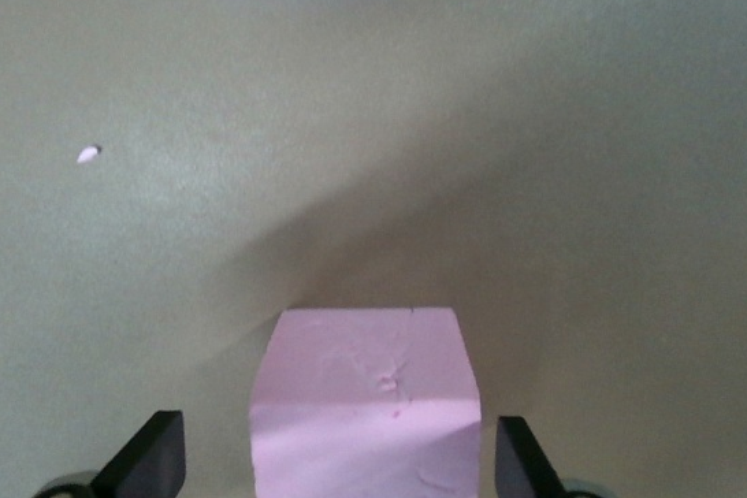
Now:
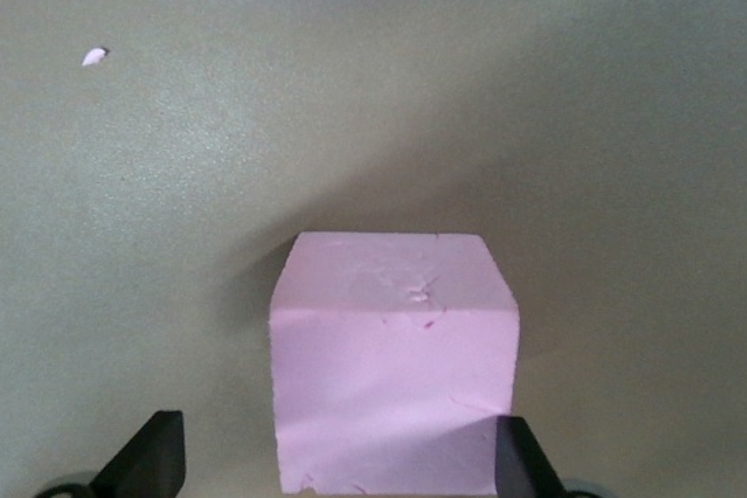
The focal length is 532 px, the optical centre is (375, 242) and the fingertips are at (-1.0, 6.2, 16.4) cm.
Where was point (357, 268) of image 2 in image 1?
[333, 353]
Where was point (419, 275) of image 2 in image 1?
[391, 359]
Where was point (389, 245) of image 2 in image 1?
[365, 324]
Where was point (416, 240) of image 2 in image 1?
[392, 316]
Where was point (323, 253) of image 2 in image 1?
[302, 335]
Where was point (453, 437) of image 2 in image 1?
out of view
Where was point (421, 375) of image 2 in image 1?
[392, 459]
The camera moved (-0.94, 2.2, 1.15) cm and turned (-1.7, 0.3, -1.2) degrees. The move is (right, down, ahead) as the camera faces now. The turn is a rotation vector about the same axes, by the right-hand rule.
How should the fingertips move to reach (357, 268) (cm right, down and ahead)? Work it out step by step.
Same point in image 1: (333, 353)
Lens distortion: small
With the camera's turn undone = (333, 353) rotated by (1.7, -0.3, 1.2) degrees = (328, 336)
Disparity in y = 336 - 268 = 68 px
Pixels from centre = 336 - 242 = 94 px
Depth = (focal length * move down - pixels from centre * move ahead) / disparity = (532 * 2.2 - 94 * 1.15) / 68 = (1170.4 - 108.1) / 68 = 1062.3 / 68 = 15.6 cm
Right of the camera = (x - centre x) * depth / focal length = (357 - 375) * 15.6 / 532 = -0.5 cm
Down from the camera = (y - centre y) * depth / focal length = (268 - 242) * 15.6 / 532 = 0.8 cm
Offset = (right, down, depth) - fingertips = (-0.5, 0.8, 15.6) - (-1.0, 6.2, 16.4) = (0.5, -5.4, -0.8) cm
Between the fingers? no
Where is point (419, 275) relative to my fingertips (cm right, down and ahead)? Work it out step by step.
Same point in image 1: (391, 359)
Lens distortion: small
With the camera's turn undone = (391, 359) rotated by (1.7, -0.3, 1.2) degrees = (386, 343)
Disparity in y = 343 - 275 = 68 px
Pixels from centre = 343 - 242 = 101 px
Depth = (focal length * move down - pixels from centre * move ahead) / disparity = (532 * 2.2 - 101 * 1.15) / 68 = (1170.4 - 116.15) / 68 = 1054.25 / 68 = 15.5 cm
Right of the camera = (x - centre x) * depth / focal length = (419 - 375) * 15.5 / 532 = 1.3 cm
Down from the camera = (y - centre y) * depth / focal length = (275 - 242) * 15.5 / 532 = 1.0 cm
Offset = (right, down, depth) - fingertips = (1.3, 1.0, 15.5) - (-1.0, 6.2, 16.4) = (2.3, -5.2, -0.9) cm
Between the fingers? no
